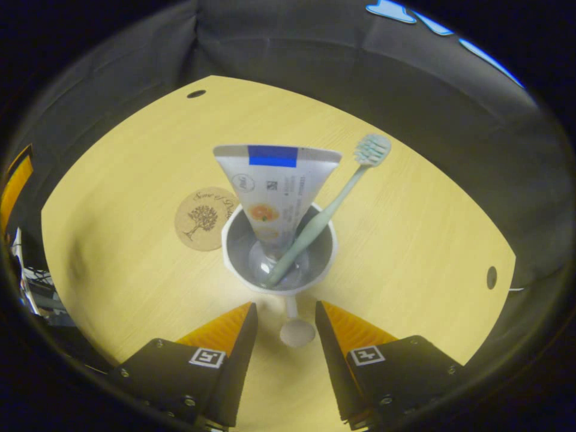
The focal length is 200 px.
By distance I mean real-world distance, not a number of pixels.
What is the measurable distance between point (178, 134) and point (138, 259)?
28.3 centimetres

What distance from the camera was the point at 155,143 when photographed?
309 mm

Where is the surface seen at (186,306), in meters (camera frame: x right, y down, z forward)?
(-0.127, 0.127, 0.191)

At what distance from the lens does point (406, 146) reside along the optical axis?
330mm

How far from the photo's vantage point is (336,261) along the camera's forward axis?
0.736 ft

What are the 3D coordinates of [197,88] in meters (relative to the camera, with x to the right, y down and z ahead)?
(-0.278, -0.448, 0.417)

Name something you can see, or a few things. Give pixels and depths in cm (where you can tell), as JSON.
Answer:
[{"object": "toothpaste", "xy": [275, 186]}, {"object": "white cup", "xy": [279, 258]}, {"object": "toothbrush", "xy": [330, 207]}, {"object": "wooden desktop", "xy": [413, 228], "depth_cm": 24.6}, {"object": "round coaster", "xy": [201, 217], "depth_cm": 24.3}]

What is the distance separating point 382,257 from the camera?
22.7cm

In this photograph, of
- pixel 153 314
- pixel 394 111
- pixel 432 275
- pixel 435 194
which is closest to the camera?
pixel 153 314

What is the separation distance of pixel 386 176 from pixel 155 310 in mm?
419

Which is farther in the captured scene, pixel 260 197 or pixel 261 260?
pixel 261 260

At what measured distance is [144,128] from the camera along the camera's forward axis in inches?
13.17

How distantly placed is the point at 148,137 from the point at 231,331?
459mm

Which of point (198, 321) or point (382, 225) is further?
point (382, 225)

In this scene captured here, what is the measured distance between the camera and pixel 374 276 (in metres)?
0.215

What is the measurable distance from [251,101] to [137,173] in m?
0.307

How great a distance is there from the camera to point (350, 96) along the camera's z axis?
36.7 centimetres

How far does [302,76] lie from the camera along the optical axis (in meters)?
0.397
